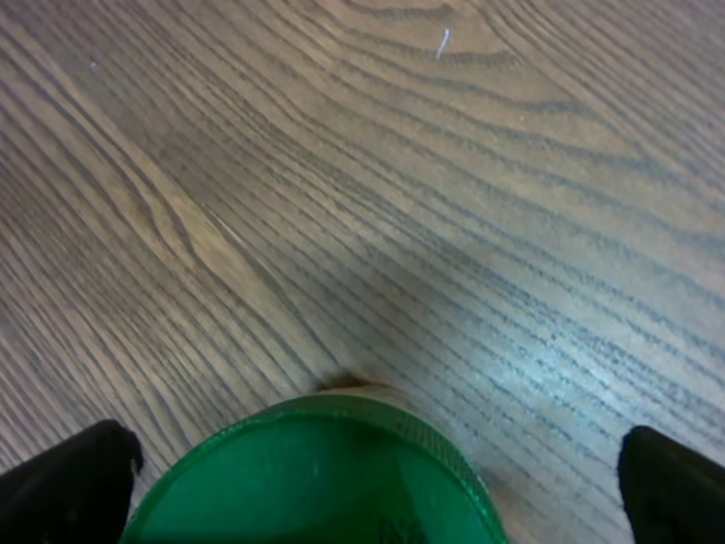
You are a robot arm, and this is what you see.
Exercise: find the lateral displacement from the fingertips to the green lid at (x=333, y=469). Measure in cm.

left: 0.8 cm

